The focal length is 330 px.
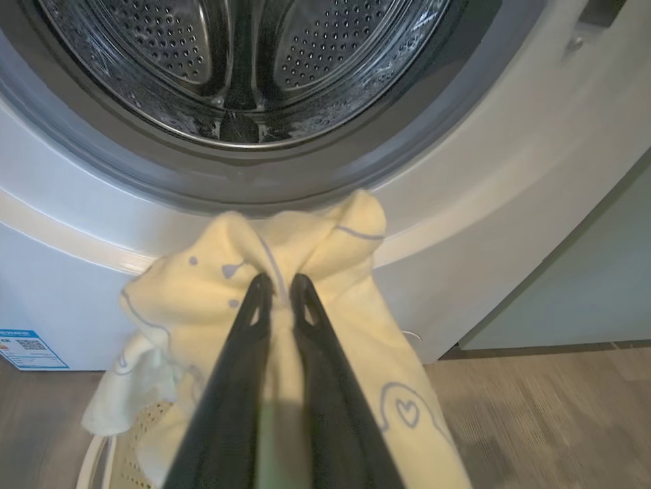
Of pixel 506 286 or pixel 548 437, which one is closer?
pixel 506 286

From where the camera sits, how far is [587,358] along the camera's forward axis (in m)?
0.653

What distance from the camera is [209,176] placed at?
9.97 inches

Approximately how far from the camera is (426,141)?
0.249 m

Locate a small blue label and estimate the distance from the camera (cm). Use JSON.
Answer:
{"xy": [21, 347], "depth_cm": 35.5}

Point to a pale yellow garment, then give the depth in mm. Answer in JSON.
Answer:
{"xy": [298, 252], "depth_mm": 100}

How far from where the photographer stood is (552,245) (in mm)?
337

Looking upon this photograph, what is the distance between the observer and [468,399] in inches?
21.34

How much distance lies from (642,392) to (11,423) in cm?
100.1

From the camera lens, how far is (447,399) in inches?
21.11

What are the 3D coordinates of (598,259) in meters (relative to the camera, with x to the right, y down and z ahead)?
(0.283, 0.016, 0.372)

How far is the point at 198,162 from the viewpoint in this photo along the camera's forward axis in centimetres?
26.2

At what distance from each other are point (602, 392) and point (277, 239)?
74.5 centimetres

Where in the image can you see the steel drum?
(238,61)

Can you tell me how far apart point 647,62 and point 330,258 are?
0.247 m

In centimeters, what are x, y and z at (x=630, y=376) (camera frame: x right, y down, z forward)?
(55.2, 23.8, 64.4)

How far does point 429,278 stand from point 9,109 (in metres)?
0.364

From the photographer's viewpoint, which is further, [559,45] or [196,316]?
[559,45]

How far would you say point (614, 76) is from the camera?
0.218 meters

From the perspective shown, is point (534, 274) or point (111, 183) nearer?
point (111, 183)
